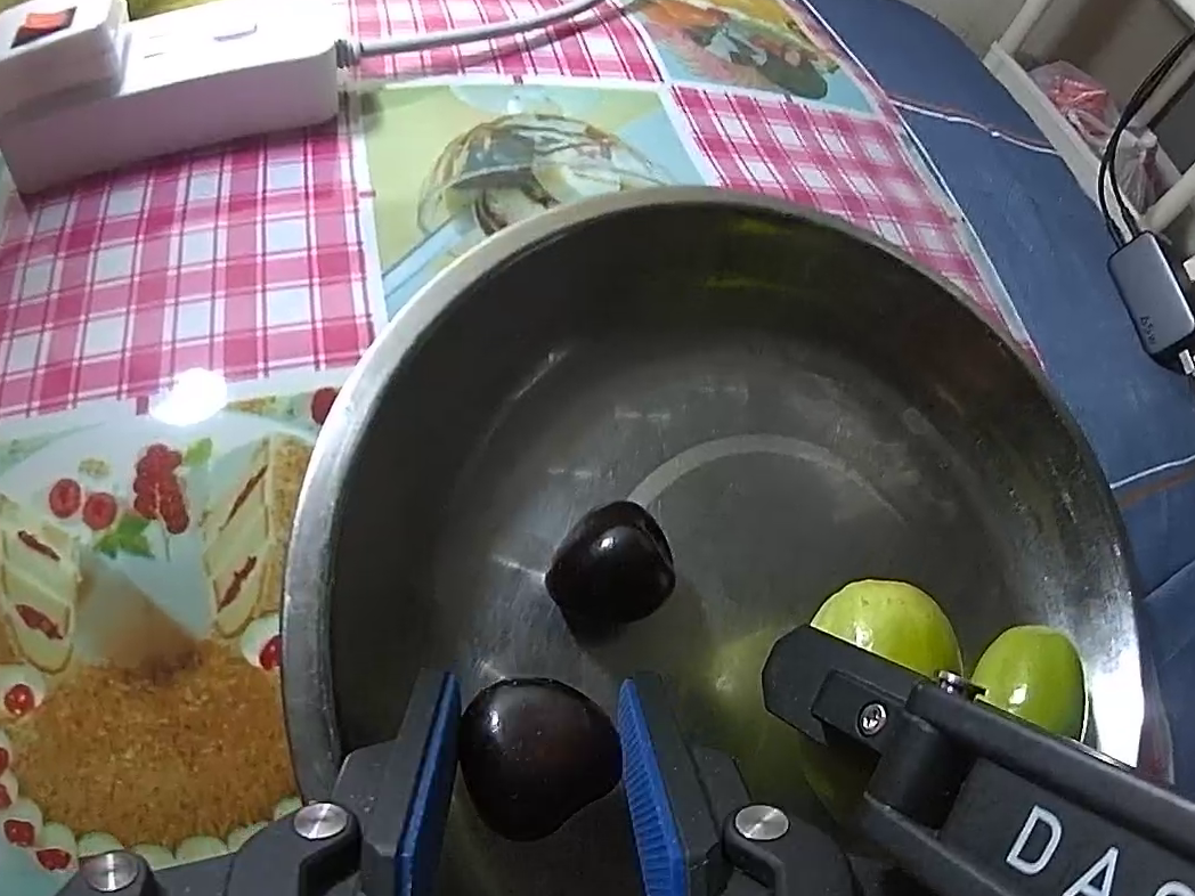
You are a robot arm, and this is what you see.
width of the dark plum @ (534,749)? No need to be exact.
Around 1 in.
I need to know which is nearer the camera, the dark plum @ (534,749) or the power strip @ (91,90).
The dark plum.
